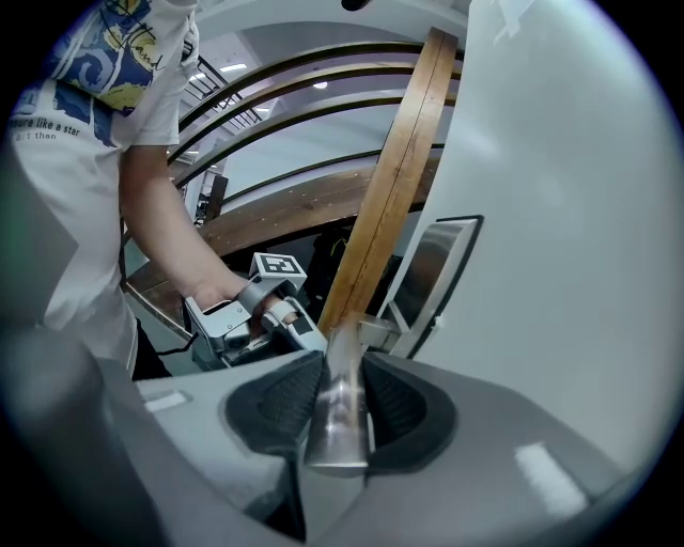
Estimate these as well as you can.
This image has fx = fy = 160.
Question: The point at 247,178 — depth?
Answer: 172.5 centimetres

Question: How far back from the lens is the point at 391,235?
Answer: 50.6 centimetres

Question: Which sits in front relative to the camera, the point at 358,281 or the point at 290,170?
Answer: The point at 358,281

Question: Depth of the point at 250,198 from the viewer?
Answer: 180.2 centimetres

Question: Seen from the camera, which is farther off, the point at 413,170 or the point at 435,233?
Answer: The point at 413,170

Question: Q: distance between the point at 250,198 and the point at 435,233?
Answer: 228.7 centimetres

